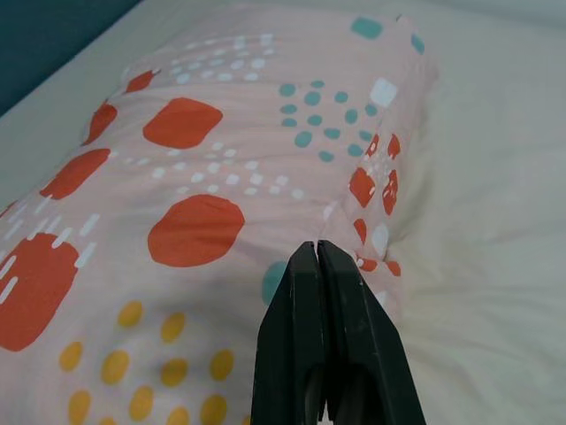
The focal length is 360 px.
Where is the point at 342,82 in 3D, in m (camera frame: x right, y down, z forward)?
(0.057, -0.115, 0.332)

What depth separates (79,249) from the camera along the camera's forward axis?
232mm

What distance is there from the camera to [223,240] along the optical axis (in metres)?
0.228

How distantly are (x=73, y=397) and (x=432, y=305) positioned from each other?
1.031 feet

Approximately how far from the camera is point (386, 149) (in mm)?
302

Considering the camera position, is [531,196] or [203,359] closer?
[203,359]

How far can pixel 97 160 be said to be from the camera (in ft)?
0.931

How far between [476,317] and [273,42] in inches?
13.52

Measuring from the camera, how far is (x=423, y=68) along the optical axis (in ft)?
1.453

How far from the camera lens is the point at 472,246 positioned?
39.5 cm

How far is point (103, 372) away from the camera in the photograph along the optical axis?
193 mm

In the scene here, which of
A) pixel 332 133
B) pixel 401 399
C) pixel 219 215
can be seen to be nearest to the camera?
pixel 401 399

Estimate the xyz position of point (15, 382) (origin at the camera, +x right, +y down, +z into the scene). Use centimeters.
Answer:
(-14.7, 9.8, 19.8)

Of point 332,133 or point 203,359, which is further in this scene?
point 332,133

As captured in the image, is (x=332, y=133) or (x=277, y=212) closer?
(x=277, y=212)

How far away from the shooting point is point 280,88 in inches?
12.55

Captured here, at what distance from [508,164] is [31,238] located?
0.519 metres

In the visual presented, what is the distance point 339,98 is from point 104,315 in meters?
0.247

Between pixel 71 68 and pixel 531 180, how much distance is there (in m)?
0.766

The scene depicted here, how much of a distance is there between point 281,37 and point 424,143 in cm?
24.1

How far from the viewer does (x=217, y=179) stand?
25.5 centimetres

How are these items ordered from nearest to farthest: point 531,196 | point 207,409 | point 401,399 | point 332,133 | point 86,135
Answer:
1. point 401,399
2. point 207,409
3. point 332,133
4. point 86,135
5. point 531,196

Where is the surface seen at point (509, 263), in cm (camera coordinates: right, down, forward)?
(24.6, 6.1, 38.2)
